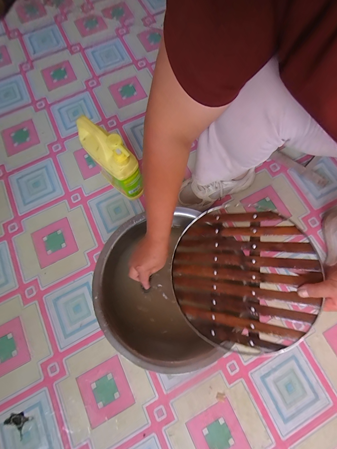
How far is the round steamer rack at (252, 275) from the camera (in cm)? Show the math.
Edge pixels: (171, 279), (323, 279)
True size ≈ 31.4 cm
Size in the image = 323 - 171 = 152 px
Focal length ≈ 200 px
Depth = focal length × true size / size in the image = 200 × 31.4 / 152 = 41.3 cm
